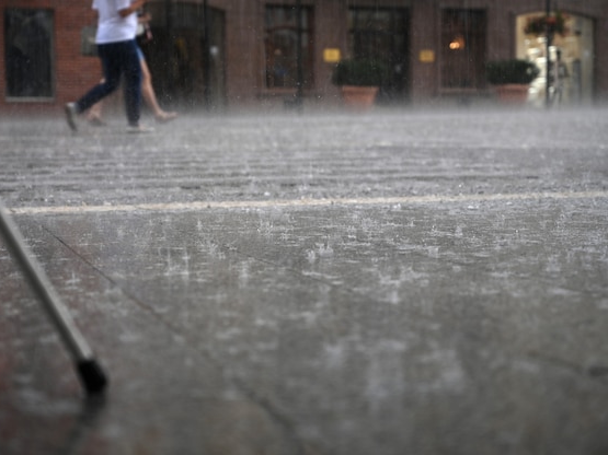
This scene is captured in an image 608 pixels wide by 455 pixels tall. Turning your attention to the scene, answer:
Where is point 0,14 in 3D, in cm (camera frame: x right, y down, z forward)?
(-650, -456, 2415)

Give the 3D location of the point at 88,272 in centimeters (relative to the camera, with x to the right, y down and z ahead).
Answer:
(-52, 11, 270)

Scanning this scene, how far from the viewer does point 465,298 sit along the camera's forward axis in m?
2.25

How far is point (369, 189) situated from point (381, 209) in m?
0.96

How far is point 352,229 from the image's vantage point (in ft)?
11.7

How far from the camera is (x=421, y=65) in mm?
29176

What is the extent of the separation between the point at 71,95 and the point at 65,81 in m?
0.37

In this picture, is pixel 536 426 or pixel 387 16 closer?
pixel 536 426

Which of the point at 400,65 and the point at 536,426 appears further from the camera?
the point at 400,65

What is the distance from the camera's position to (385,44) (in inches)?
1258

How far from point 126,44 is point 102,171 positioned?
4.08 meters

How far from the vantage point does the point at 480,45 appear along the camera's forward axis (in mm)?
29976

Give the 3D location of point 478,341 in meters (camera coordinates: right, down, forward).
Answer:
(0.28, 0.19, 1.83)

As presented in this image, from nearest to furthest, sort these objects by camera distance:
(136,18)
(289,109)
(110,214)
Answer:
1. (110,214)
2. (136,18)
3. (289,109)

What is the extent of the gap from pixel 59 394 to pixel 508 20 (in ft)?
95.0

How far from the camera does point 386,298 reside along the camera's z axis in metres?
2.25

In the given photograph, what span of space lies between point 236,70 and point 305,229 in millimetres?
23502

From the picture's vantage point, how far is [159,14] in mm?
26011

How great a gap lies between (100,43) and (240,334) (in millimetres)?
8860

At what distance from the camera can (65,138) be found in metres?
10.5

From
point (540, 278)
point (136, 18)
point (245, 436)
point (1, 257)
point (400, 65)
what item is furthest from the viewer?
point (400, 65)

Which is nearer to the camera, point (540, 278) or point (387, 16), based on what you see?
point (540, 278)

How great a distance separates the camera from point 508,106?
26773mm
